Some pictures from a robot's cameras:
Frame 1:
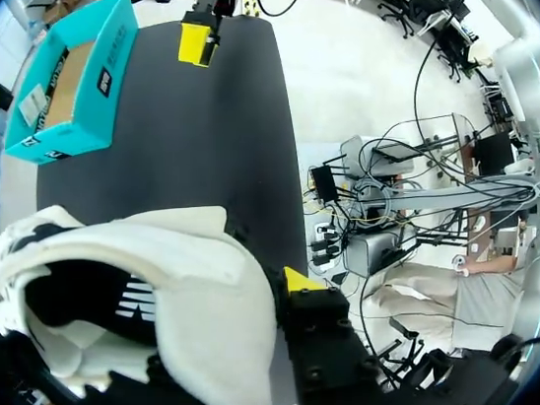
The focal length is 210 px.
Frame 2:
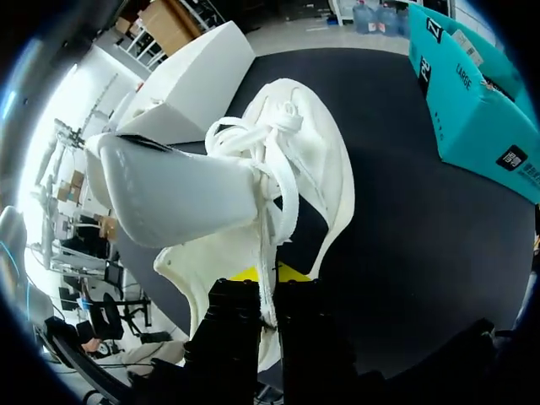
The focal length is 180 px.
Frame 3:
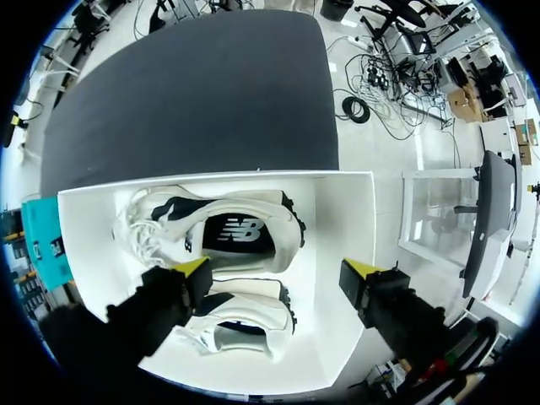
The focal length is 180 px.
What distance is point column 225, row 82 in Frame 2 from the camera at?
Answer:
32.5 centimetres
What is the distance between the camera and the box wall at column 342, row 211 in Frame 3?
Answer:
16.6 centimetres
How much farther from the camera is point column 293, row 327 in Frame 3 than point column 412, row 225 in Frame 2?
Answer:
2.7 centimetres
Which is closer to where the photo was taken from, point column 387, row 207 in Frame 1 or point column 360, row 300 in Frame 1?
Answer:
point column 387, row 207 in Frame 1
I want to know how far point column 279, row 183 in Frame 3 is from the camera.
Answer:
24.7 centimetres
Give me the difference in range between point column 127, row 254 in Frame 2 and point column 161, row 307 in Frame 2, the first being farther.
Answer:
10.9 centimetres
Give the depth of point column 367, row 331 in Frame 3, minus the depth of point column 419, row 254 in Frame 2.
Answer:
102.9 centimetres
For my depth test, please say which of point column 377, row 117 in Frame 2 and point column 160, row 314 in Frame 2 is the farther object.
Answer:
point column 160, row 314 in Frame 2
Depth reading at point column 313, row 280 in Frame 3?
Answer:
26.1 centimetres
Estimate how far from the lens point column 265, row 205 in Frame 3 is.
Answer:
16.9 centimetres
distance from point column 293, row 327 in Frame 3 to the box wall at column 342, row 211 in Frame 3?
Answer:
17.1 centimetres
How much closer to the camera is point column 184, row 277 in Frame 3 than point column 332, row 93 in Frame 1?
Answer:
125.4 centimetres
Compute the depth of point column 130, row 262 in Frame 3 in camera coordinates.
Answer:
24.7 centimetres
